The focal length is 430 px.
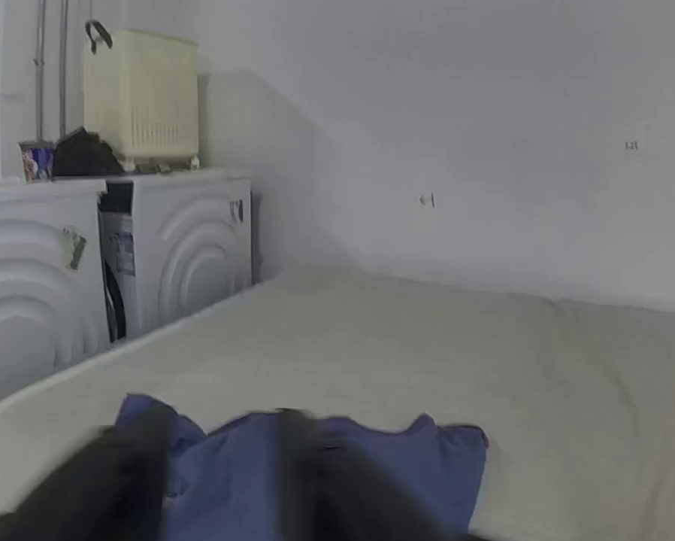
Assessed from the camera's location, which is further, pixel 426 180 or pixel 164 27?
pixel 164 27

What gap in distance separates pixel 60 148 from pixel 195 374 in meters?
0.86

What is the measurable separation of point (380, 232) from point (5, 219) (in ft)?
3.65

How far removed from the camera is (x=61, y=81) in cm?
145.1

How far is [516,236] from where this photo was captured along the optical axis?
1.27m

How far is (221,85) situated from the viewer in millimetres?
1551

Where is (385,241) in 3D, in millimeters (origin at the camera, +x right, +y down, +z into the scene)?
(164, -95, 1440)

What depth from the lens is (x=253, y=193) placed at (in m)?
1.60

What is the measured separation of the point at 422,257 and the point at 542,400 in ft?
2.57

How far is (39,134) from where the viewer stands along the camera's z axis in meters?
1.41

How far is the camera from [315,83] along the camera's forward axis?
140.5 centimetres

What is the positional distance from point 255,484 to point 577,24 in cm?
139.2

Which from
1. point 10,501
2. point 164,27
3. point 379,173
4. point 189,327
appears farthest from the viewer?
point 164,27

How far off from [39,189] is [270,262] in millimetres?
1011

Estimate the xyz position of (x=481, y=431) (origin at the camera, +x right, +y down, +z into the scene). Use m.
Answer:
(0.209, 0.224, 0.568)

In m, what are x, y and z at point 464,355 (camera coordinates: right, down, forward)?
(0.255, 0.167, 0.828)

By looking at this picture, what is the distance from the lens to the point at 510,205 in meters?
1.26

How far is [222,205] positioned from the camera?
50.77 inches

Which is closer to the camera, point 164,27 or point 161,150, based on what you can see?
point 161,150

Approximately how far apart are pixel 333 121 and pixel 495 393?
1.05m

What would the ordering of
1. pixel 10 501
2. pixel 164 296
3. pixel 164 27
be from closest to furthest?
pixel 10 501 → pixel 164 296 → pixel 164 27

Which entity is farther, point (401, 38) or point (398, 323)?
point (401, 38)

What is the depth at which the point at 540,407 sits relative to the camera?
641 mm
